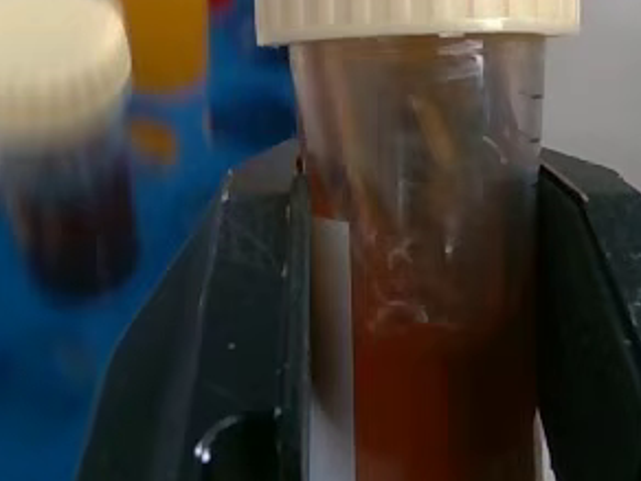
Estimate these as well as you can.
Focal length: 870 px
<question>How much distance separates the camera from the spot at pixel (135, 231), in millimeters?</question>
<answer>207 mm</answer>
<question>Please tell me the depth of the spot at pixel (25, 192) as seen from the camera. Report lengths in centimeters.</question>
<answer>18.1 cm</answer>
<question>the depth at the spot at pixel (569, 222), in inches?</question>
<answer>3.1 in</answer>
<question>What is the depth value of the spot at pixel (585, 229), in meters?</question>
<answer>0.075 m</answer>
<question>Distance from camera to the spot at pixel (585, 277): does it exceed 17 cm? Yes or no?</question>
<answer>No</answer>
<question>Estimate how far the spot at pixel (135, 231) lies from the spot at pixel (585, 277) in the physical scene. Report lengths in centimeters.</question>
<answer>14.9 cm</answer>
